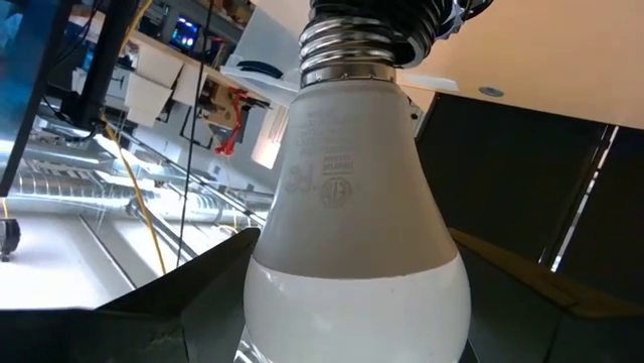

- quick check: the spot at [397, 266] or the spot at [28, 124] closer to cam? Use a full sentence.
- Checking the spot at [397, 266] against the spot at [28, 124], the one with less depth is the spot at [397, 266].
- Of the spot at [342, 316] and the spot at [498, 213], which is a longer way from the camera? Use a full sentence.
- Between the spot at [342, 316] and the spot at [498, 213], the object deeper in the scene is the spot at [498, 213].
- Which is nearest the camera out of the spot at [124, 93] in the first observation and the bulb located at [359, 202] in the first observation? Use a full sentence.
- Looking at the spot at [124, 93] in the first observation and the bulb located at [359, 202] in the first observation, the camera sits closer to the bulb located at [359, 202] in the first observation.
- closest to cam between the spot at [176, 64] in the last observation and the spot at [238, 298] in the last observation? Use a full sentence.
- Of the spot at [176, 64] in the last observation and the spot at [238, 298] in the last observation, the lower depth value goes to the spot at [238, 298] in the last observation.
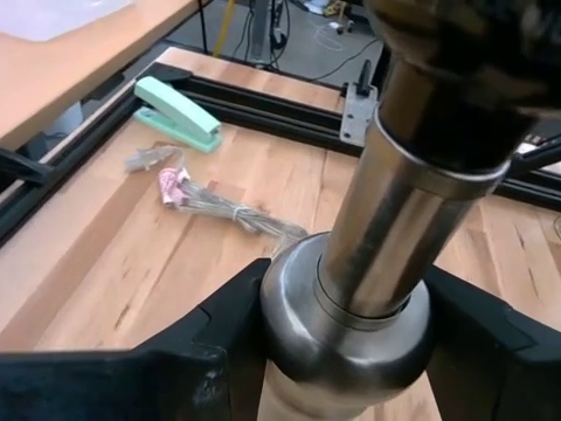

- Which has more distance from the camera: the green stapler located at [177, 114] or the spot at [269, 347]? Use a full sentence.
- Out of the spot at [269, 347] and the green stapler located at [177, 114], the one further from the camera is the green stapler located at [177, 114].
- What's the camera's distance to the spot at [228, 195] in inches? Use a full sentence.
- The camera depth at the spot at [228, 195] is 15.4 inches.
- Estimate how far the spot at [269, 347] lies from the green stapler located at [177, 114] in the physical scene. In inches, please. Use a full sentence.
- The distance from the green stapler located at [177, 114] to the spot at [269, 347] is 15.2 inches.
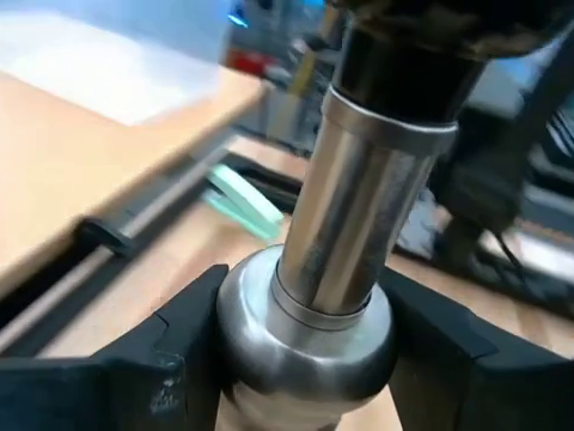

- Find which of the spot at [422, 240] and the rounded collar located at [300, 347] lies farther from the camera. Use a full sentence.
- Of the spot at [422, 240] and the rounded collar located at [300, 347], the one with the larger depth is the spot at [422, 240].
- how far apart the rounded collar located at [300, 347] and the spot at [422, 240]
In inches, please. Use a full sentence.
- A straight line from the rounded collar located at [300, 347] to the spot at [422, 240] would be 19.9 inches long.
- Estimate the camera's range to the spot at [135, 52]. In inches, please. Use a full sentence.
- The camera depth at the spot at [135, 52] is 22.9 inches.
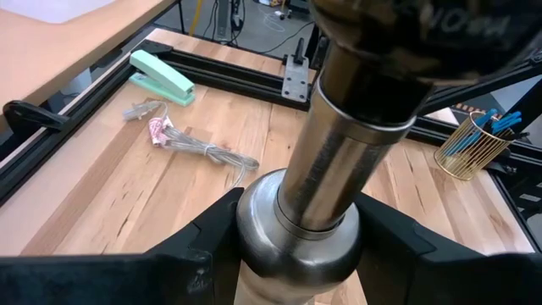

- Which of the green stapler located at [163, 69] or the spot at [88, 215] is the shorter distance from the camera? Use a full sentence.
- Between the green stapler located at [163, 69] and the spot at [88, 215], the lens is nearest to the spot at [88, 215].
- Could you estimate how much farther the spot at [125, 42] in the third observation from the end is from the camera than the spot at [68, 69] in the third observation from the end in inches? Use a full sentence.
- The extra depth of the spot at [125, 42] in the third observation from the end over the spot at [68, 69] in the third observation from the end is 2.9 inches.
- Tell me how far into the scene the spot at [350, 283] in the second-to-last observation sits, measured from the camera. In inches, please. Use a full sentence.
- The distance from the camera to the spot at [350, 283] in the second-to-last observation is 2.9 inches.
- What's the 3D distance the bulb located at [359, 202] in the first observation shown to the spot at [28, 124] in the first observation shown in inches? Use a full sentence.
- In the real scene, the bulb located at [359, 202] in the first observation shown and the spot at [28, 124] in the first observation shown are separated by 30.5 inches, point to point.
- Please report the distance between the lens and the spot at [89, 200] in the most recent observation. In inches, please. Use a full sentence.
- Relative to the camera, the spot at [89, 200] in the most recent observation sits at a depth of 11.2 inches.
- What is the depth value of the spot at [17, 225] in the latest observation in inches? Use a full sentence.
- The spot at [17, 225] in the latest observation sits 9.9 inches from the camera.
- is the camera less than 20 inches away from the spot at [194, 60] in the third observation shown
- nope
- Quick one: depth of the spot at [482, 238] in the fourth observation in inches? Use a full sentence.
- The distance from the camera to the spot at [482, 238] in the fourth observation is 15.1 inches.
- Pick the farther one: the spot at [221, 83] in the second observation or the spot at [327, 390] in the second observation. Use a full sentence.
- Depth comparison of the spot at [221, 83] in the second observation and the spot at [327, 390] in the second observation: the farther is the spot at [221, 83] in the second observation.
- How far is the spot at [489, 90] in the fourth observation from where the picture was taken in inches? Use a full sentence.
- The camera sees the spot at [489, 90] in the fourth observation at a depth of 17.0 inches.
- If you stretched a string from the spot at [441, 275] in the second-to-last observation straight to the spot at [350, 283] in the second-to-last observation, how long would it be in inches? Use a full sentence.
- Measured point to point, the spot at [441, 275] in the second-to-last observation and the spot at [350, 283] in the second-to-last observation are 20.1 inches apart.
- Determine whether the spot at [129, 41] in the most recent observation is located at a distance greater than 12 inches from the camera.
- yep
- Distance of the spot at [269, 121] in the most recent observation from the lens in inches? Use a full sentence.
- The spot at [269, 121] in the most recent observation is at a depth of 17.5 inches.
